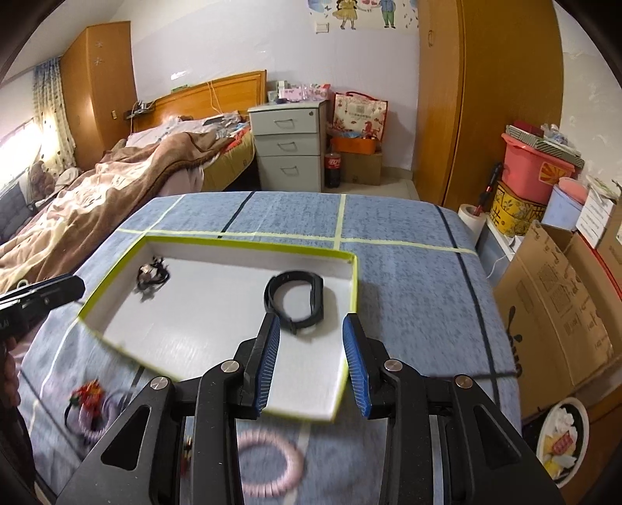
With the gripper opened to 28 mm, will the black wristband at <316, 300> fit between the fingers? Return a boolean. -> false
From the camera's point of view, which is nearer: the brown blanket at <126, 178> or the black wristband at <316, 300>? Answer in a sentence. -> Comparing how far the brown blanket at <126, 178> and the black wristband at <316, 300> are from the camera, the nearer is the black wristband.
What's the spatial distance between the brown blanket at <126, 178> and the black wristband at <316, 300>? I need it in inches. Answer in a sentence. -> The direct distance between the brown blanket at <126, 178> and the black wristband at <316, 300> works out to 45.2 in.
